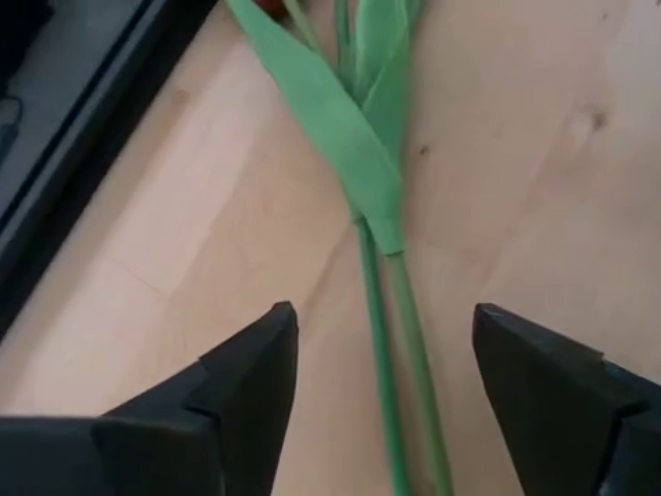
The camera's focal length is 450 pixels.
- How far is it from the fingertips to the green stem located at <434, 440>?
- From the fingertips, the distance to the green stem located at <434, 440> comes to 35 millimetres.
